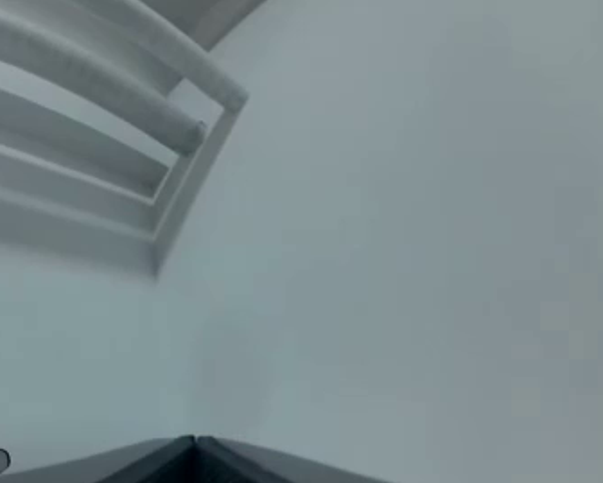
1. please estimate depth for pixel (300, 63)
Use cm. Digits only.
79.1
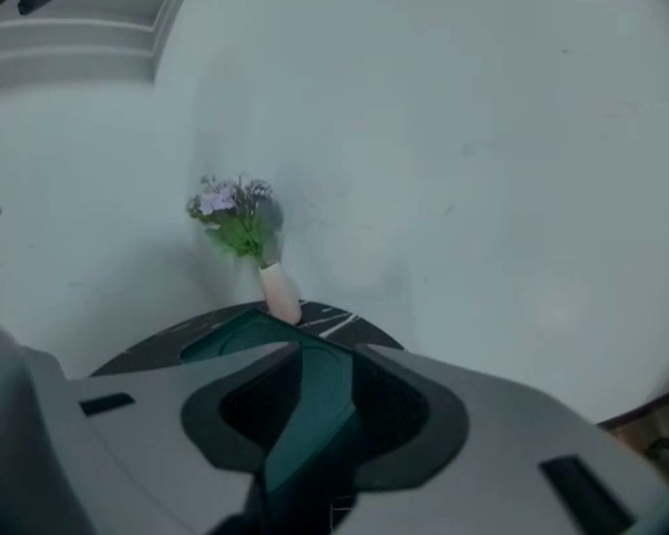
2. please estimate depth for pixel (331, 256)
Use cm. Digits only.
38.4
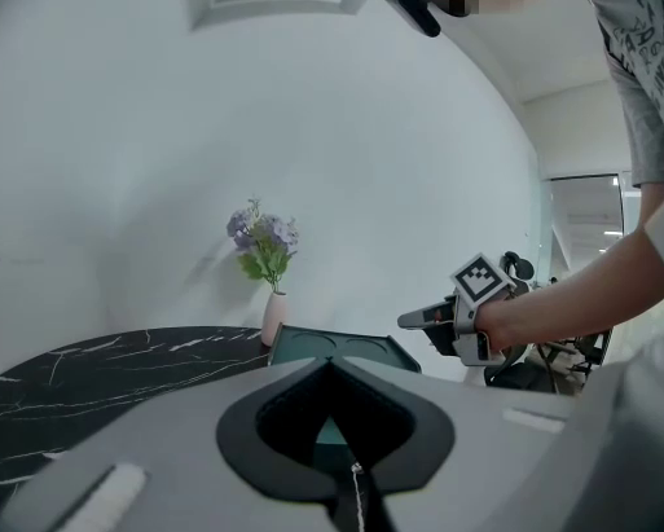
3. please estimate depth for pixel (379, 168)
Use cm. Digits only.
60.2
